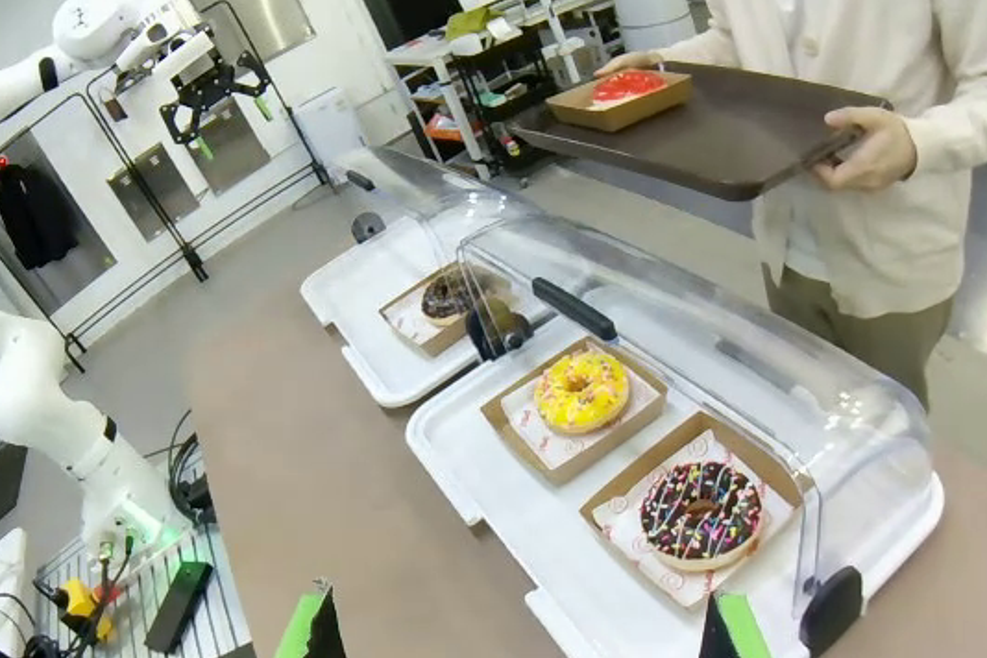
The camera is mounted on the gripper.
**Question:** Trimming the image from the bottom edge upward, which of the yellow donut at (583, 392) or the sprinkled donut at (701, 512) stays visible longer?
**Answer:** the yellow donut

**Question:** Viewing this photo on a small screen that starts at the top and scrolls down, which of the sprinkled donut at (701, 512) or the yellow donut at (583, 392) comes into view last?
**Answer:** the sprinkled donut

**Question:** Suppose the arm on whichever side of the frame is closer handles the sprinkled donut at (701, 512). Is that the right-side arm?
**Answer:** yes

